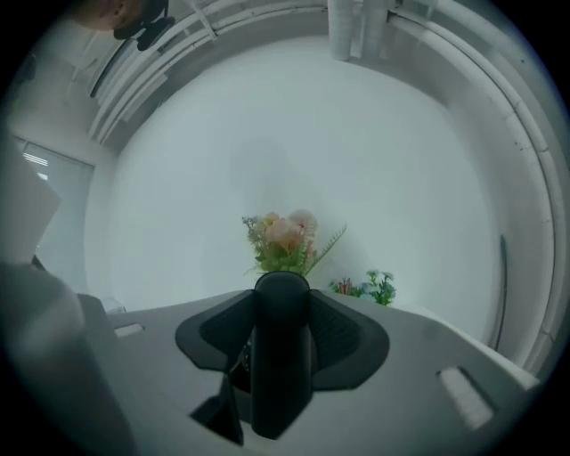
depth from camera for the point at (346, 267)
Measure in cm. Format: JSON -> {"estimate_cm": 36}
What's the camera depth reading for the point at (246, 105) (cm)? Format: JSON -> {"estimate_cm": 50}
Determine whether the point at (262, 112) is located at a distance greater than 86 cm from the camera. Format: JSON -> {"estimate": false}
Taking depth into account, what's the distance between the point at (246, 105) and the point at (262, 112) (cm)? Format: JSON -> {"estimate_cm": 12}
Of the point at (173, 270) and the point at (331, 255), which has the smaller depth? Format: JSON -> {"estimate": "point at (331, 255)"}
